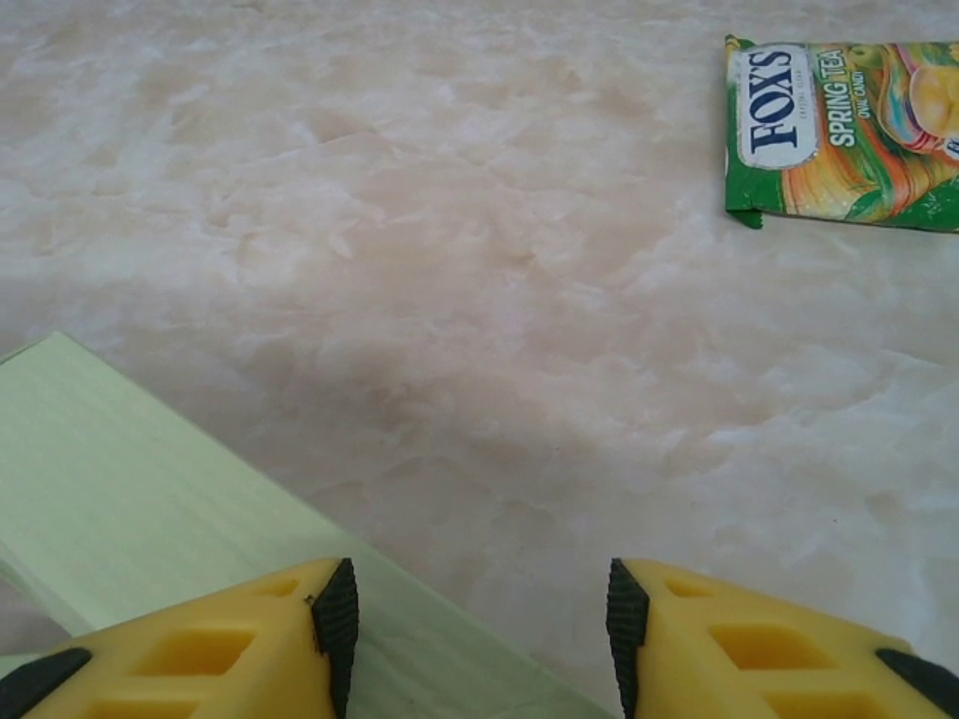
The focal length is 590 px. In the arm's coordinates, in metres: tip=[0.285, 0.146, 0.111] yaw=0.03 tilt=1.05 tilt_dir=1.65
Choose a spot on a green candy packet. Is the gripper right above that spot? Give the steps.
Green candy packet: pixel (844, 131)
Spot straight below the gripper: (484, 592)
Offset right in the image: about 0.162 m
Offset up in the image: about 0.216 m
Image right, in the arm's axes = (cos(yaw), sin(yaw)) = (cos(0.03), sin(0.03)) = (1.000, 0.030)
Image up, in the arm's axes = (-sin(yaw), cos(yaw)) = (-0.030, 1.000)
Move = offset right * image right + offset up * image up = 0.162 * (1.000, 0.030) + 0.216 * (-0.030, 1.000) = (0.156, 0.221) m
New position = tip + move = (0.285, 0.146) + (0.156, 0.221) = (0.441, 0.367) m
Distance to move = sqrt(0.156^2 + 0.221^2) = 0.271 m
Lined up (within 0.02 m)? 0.271 >= 0.02, so no
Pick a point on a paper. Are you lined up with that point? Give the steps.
Paper: pixel (131, 517)
Spot straight below the gripper: (484, 592)
Offset right in the image: about -0.063 m
Offset up in the image: about 0.013 m
Image right, in the arm's axes = (cos(yaw), sin(yaw)) = (cos(0.03), sin(0.03)) = (1.000, 0.030)
Image up, in the arm's axes = (-sin(yaw), cos(yaw)) = (-0.030, 1.000)
Move = offset right * image right + offset up * image up = -0.063 * (1.000, 0.030) + 0.013 * (-0.030, 1.000) = (-0.063, 0.011) m
New position = tip + move = (0.285, 0.146) + (-0.063, 0.011) = (0.222, 0.157) m
Distance to move = sqrt((-0.063)^2 + 0.011^2) = 0.064 m
Lined up (within 0.02 m)? 0.064 >= 0.02, so no
